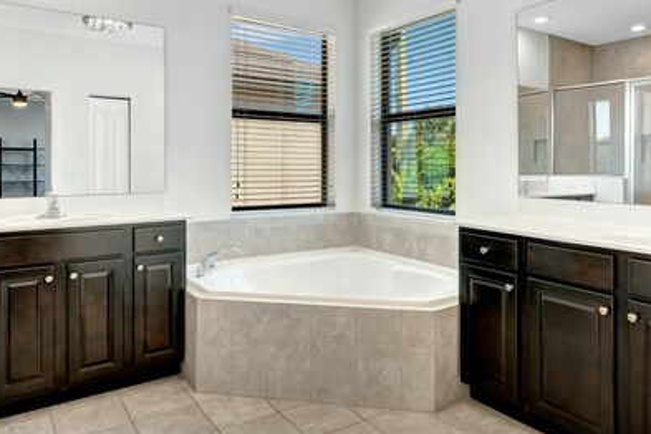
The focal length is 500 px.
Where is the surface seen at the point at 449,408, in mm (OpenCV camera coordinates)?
(635, 960, 2590)

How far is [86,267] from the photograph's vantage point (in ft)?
8.71

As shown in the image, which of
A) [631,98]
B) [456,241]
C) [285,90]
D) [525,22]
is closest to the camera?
[631,98]

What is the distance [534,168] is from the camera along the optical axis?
268 centimetres

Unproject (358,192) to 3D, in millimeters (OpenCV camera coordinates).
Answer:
(272, -200, 3987)

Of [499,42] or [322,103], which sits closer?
[499,42]

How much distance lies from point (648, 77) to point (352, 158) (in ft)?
7.24

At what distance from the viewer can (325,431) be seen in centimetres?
238

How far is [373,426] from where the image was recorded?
2.42 meters

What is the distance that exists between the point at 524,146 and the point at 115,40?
248 cm

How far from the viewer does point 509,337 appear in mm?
2364

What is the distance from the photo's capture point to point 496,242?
2.38 m

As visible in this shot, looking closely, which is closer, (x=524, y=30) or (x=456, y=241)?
(x=524, y=30)

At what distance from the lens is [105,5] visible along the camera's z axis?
2985 millimetres

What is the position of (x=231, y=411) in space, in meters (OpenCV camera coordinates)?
(-0.46, 0.96, 2.60)

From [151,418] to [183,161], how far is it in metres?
1.52

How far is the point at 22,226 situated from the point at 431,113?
2478 millimetres

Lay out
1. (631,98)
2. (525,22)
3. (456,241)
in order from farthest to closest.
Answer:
(456,241) → (525,22) → (631,98)

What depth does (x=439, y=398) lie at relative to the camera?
101 inches

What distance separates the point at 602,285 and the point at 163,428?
6.64 ft

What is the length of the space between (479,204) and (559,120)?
2.29 ft

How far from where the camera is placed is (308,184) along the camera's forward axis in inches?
153

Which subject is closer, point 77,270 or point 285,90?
point 77,270
